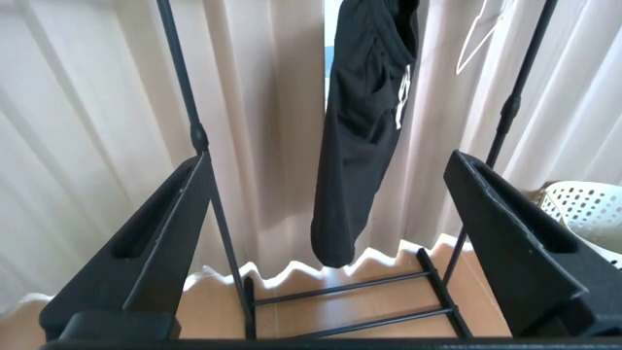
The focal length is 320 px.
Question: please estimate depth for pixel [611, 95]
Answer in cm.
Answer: 101 cm

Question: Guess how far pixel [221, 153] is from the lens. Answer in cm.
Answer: 97 cm

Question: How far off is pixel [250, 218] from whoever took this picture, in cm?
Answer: 113 cm

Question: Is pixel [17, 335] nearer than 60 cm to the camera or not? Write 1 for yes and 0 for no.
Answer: 0

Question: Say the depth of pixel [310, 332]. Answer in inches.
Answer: 45 in

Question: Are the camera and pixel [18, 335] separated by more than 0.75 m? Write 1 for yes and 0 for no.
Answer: 1

